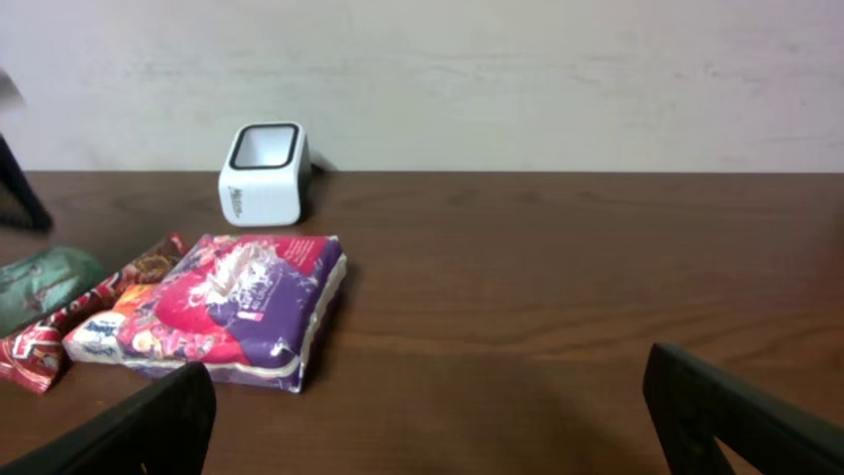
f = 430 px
end effector lateral offset to the teal packet (cm): 30.4 to the left
approach-axis distance from the gripper tips to the teal packet (cm): 22.4
